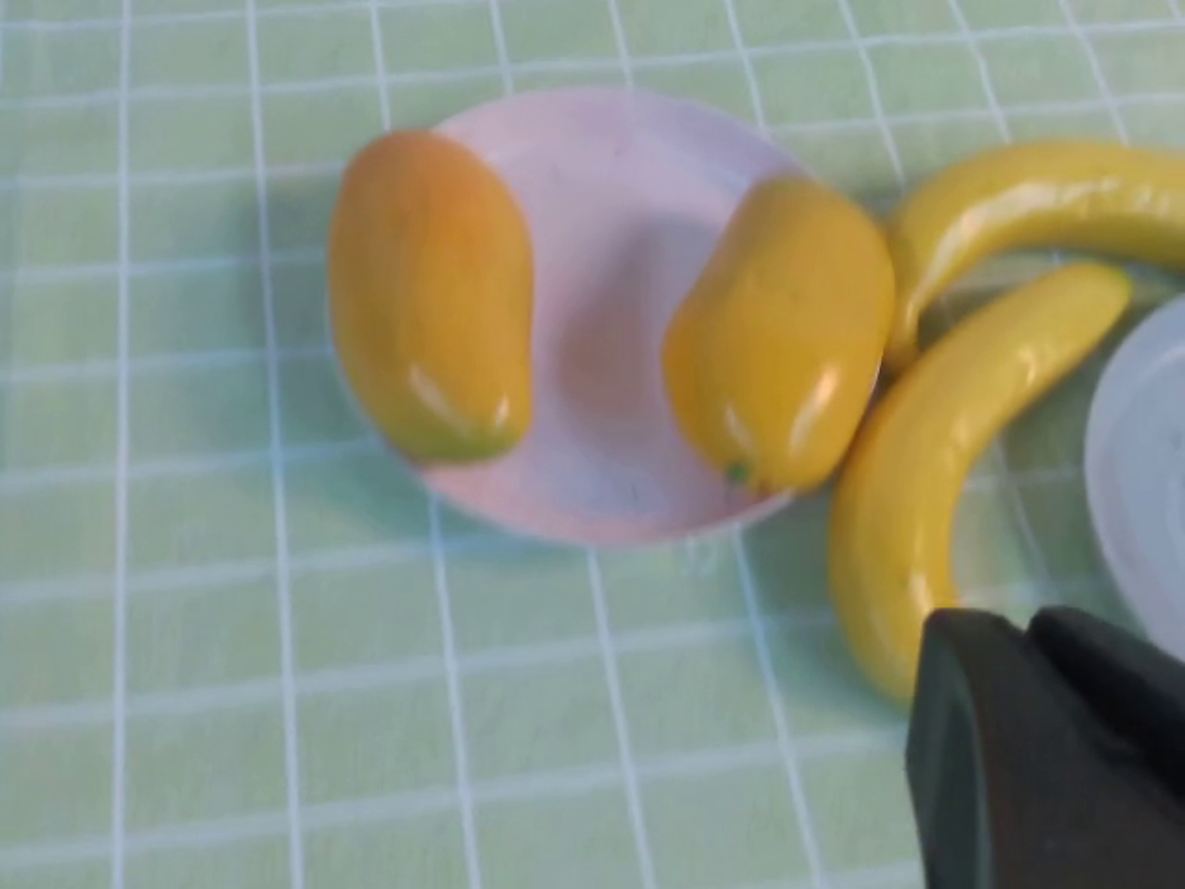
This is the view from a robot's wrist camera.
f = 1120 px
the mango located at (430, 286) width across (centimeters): 6.1
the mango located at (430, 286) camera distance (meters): 0.328
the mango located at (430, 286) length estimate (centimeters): 10.5
